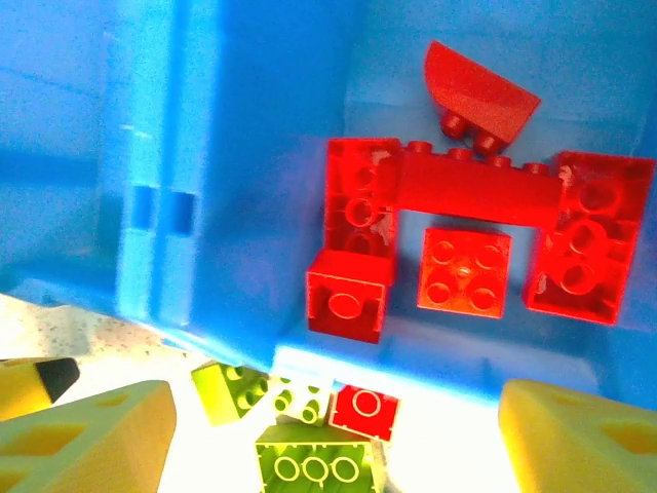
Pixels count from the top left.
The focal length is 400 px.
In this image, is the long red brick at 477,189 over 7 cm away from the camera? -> Yes.
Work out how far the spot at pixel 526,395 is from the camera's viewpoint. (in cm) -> 8.1
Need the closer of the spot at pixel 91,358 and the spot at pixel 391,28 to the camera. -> spot at pixel 391,28
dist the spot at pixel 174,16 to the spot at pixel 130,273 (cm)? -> 6.9
